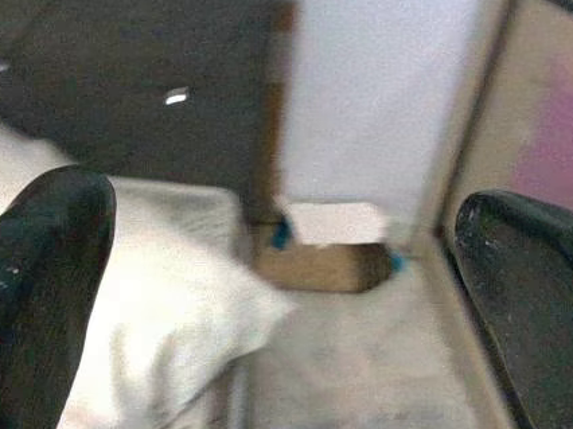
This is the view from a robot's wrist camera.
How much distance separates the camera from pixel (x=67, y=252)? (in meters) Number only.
0.076

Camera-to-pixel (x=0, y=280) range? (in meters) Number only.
0.063

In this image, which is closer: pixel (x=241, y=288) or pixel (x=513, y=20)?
pixel (x=241, y=288)

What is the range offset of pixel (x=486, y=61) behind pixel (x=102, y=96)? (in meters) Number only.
0.344

